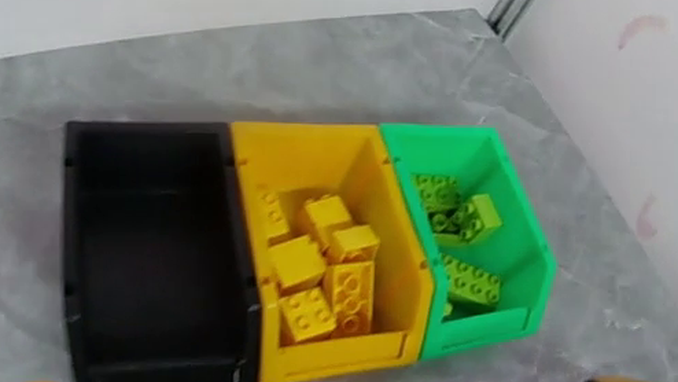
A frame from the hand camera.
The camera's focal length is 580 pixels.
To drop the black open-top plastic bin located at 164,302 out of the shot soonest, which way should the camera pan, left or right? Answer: right
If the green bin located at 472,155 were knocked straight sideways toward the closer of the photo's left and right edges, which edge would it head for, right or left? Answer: right
